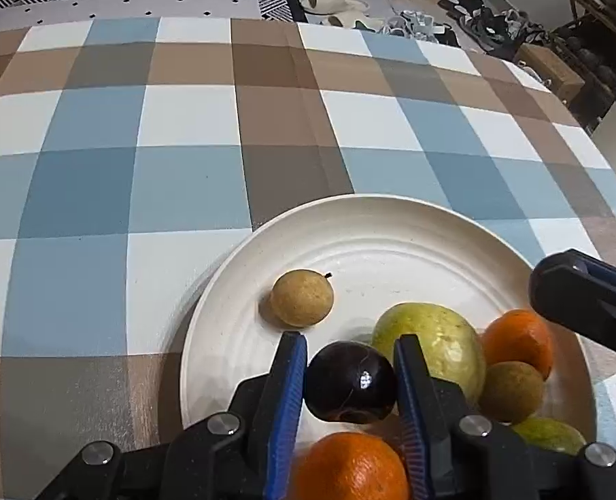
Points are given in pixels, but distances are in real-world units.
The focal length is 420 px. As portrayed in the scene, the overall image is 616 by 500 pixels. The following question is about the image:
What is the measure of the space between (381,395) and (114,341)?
121mm

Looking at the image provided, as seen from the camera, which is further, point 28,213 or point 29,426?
point 28,213

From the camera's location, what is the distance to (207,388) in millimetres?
150

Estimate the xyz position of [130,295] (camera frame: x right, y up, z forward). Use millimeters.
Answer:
(-83, -21, 183)

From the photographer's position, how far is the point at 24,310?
0.538 ft

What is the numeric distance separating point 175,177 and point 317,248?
0.304 ft

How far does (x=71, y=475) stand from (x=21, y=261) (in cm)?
15.5

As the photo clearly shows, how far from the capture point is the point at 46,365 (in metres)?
0.154

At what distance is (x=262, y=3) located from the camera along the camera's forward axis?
1.282m

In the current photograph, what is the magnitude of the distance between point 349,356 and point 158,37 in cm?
31.3

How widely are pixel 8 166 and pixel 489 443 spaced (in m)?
0.271

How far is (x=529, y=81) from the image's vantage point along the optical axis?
1.390ft

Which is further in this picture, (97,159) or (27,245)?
(97,159)

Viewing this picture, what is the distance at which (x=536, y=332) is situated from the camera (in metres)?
0.171

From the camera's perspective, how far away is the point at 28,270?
175 millimetres

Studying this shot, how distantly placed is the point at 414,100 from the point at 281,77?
0.112 meters

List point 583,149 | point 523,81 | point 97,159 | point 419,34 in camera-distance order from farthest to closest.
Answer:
point 419,34
point 523,81
point 583,149
point 97,159

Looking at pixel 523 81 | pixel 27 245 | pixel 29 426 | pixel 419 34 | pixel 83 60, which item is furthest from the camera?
pixel 419 34

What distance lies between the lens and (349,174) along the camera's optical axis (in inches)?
10.15

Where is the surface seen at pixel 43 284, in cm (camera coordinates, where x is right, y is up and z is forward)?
(-12.9, -1.8, 17.3)

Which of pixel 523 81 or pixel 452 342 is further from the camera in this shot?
pixel 523 81

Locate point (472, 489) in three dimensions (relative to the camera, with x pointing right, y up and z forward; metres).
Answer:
(0.029, -0.045, 0.065)

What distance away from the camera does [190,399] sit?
0.456 ft
